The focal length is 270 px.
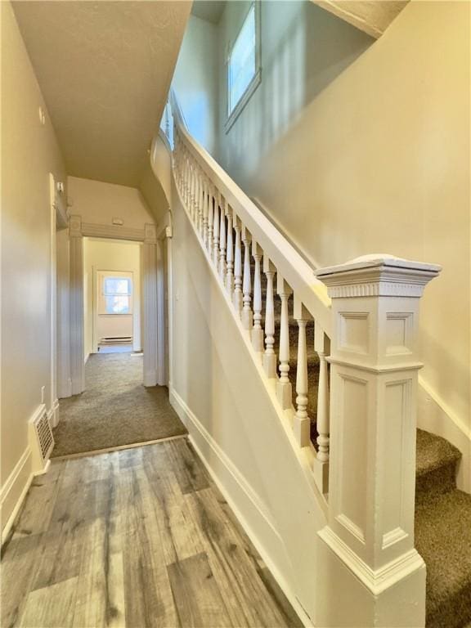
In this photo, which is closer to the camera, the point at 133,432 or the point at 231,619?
the point at 231,619

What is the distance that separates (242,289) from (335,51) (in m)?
1.83

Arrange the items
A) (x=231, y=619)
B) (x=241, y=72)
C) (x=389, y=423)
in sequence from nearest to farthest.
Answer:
(x=389, y=423) < (x=231, y=619) < (x=241, y=72)

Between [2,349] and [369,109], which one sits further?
[369,109]

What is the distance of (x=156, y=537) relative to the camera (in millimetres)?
1257

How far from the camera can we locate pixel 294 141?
7.55 ft

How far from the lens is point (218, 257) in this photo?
5.58 ft

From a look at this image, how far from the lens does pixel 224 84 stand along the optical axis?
3.63 meters

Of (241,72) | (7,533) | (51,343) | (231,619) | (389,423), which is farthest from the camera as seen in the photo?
(241,72)

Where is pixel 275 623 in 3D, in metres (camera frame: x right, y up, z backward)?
(0.14, -1.06, -0.93)

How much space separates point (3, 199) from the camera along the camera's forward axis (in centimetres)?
132

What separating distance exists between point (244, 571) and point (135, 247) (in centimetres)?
709

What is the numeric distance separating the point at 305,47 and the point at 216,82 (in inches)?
85.7

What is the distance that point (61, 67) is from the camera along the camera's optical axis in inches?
67.6

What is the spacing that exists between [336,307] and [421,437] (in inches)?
39.8

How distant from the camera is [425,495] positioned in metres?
1.16

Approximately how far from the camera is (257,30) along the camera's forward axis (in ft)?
9.17

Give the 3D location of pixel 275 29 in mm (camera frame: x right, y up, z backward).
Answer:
(377, 2648, -2529)

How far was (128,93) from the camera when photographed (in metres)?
1.94

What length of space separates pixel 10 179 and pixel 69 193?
1.97m

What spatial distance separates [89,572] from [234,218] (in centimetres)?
171

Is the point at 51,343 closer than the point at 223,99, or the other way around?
the point at 51,343

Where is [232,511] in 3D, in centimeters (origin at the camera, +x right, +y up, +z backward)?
(-2, -104, -143)
